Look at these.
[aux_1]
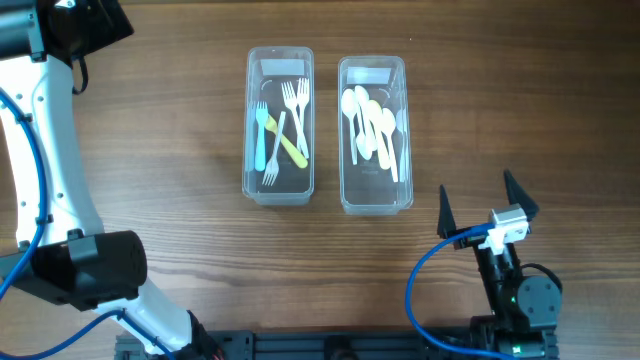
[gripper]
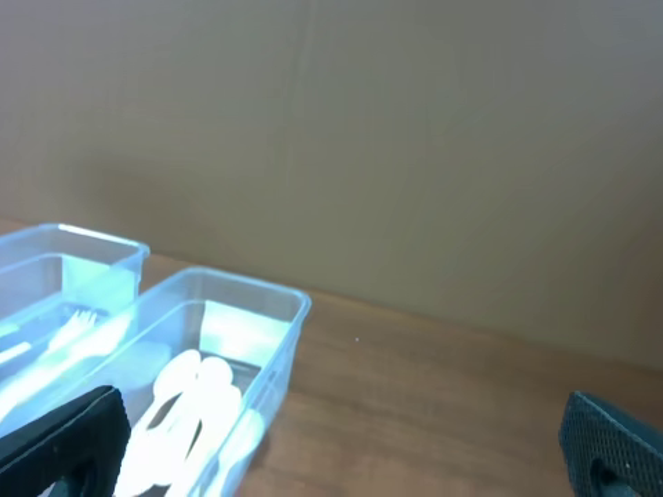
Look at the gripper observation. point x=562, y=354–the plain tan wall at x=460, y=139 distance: 12.6 inches
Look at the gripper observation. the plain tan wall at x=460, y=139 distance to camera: 21.7 inches
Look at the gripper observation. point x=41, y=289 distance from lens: 19.3 inches
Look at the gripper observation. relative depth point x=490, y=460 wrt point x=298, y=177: -9.0 inches
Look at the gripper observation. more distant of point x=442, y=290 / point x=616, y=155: Point x=442, y=290
